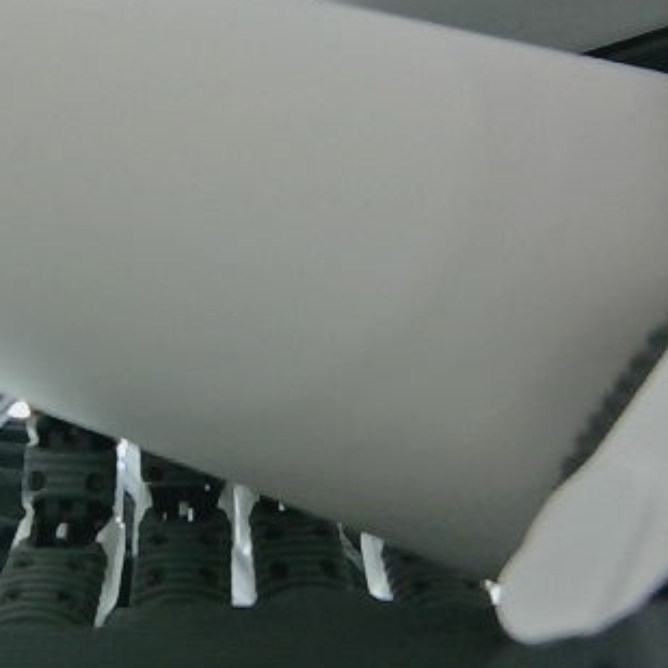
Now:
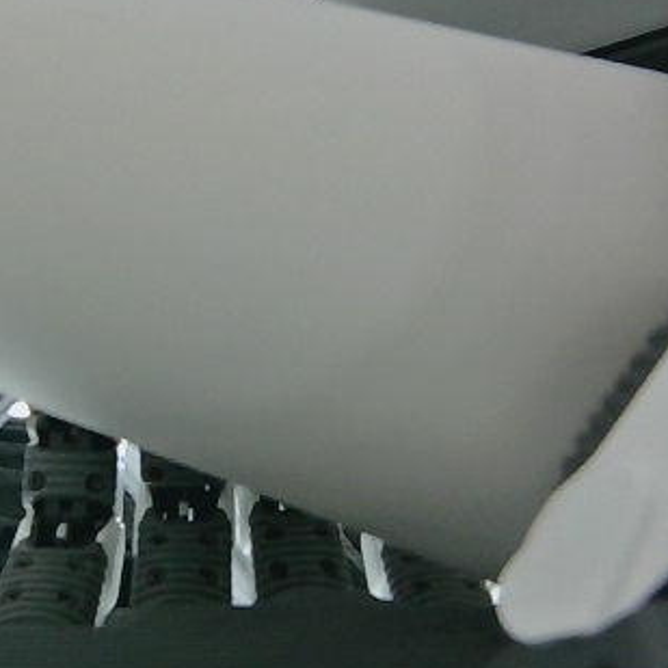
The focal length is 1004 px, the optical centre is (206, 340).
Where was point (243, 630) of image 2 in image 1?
on the gripper
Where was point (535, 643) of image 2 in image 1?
on the gripper
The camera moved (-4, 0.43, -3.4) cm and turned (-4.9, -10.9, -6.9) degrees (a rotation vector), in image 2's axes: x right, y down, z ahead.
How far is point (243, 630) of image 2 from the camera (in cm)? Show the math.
Same point in image 1: it moves with the camera, so can't triangulate
Estimated depth ≈ 9.3 cm
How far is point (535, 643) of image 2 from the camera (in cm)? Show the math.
Same point in image 1: it moves with the camera, so can't triangulate
Estimated depth ≈ 7.6 cm
